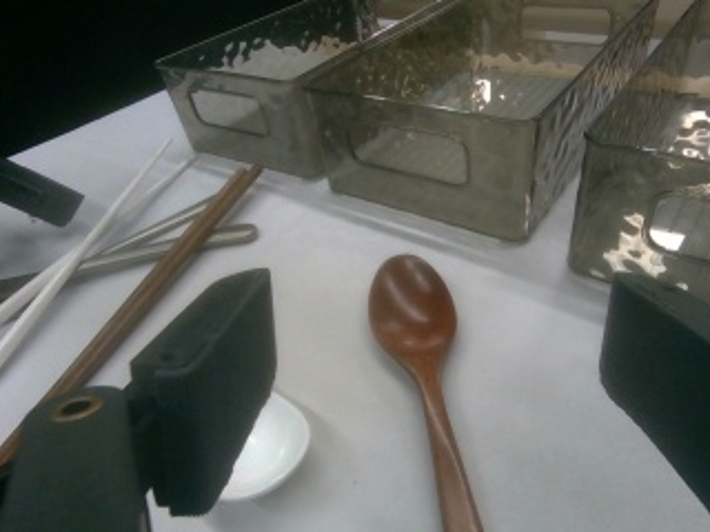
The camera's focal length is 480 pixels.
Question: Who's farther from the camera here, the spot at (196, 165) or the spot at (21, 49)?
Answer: the spot at (21, 49)

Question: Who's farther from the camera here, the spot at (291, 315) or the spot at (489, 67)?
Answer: the spot at (489, 67)

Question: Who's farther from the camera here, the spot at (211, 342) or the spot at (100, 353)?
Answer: the spot at (100, 353)

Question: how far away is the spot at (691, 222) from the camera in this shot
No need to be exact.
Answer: 251 millimeters

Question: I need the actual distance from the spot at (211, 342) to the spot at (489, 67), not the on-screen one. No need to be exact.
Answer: 481 millimeters

